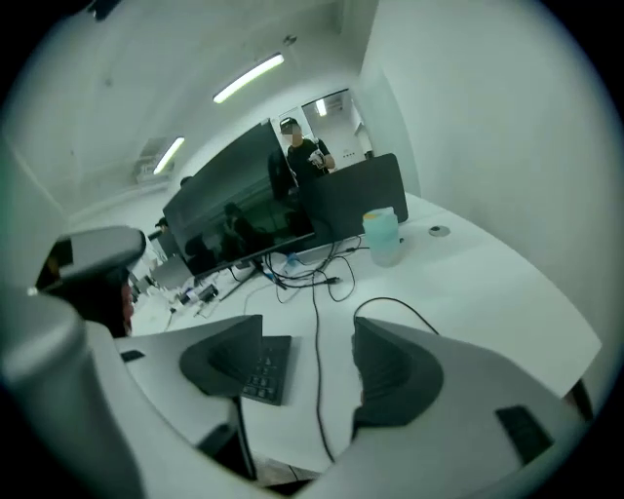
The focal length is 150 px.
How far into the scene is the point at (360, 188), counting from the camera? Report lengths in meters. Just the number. 0.44
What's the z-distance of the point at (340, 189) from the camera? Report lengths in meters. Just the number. 0.46
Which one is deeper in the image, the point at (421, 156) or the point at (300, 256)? point at (421, 156)
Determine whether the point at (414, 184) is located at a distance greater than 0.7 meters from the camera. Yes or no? Yes
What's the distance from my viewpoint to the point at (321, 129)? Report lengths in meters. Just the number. 2.37
